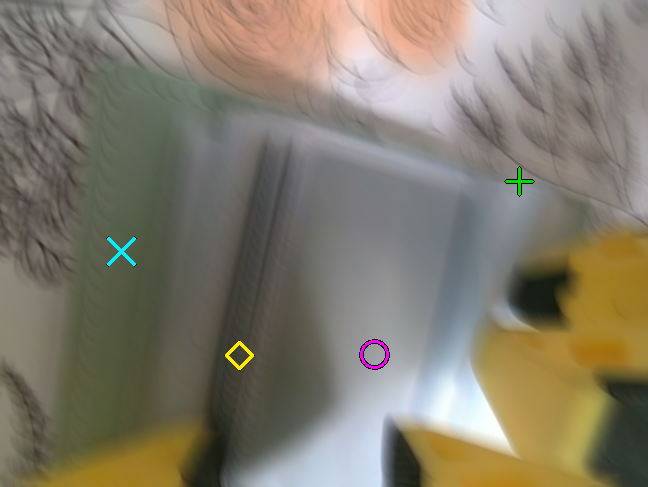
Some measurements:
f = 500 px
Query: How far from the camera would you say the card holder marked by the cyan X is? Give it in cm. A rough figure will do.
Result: 9
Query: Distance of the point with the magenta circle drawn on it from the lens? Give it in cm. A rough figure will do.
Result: 12
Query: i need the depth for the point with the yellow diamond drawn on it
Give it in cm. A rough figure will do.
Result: 10
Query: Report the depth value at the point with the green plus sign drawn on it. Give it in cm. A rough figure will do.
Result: 14
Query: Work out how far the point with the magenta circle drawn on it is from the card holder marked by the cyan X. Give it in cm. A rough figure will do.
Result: 7
